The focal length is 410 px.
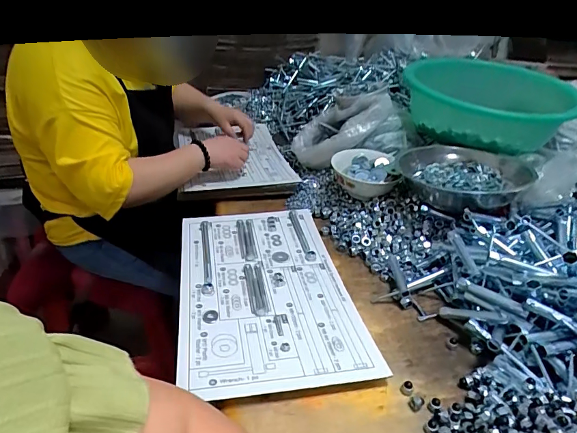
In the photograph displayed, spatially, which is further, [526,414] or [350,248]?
[350,248]

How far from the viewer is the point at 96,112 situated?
685 millimetres

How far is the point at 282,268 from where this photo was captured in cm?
65.5

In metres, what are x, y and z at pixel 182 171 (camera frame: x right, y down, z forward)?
(-0.205, -0.087, 0.788)

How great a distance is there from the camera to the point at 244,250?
68.0cm

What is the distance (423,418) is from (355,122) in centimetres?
56.0

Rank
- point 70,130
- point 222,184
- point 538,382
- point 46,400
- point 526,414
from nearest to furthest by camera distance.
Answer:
1. point 46,400
2. point 526,414
3. point 538,382
4. point 70,130
5. point 222,184

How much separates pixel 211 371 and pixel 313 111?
0.941 m

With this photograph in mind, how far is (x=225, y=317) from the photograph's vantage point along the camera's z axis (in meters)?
0.556

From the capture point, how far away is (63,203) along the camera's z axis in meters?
0.825

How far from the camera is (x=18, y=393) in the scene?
0.596ft

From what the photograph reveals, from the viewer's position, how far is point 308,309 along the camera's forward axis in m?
0.579

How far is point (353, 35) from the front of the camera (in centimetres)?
149.3

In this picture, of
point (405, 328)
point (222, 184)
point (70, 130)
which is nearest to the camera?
point (405, 328)

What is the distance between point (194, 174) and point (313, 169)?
255 mm

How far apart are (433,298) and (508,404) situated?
20.0cm

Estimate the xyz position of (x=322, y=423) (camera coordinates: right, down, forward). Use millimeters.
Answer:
(36, 220, 440)

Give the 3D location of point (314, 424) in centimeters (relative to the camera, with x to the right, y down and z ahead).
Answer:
(2.7, 22.1, 43.9)

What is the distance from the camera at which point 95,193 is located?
0.698 meters

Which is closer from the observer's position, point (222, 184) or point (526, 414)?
point (526, 414)

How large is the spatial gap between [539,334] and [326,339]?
0.245m

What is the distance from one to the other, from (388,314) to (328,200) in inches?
11.84

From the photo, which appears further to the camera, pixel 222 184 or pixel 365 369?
pixel 222 184
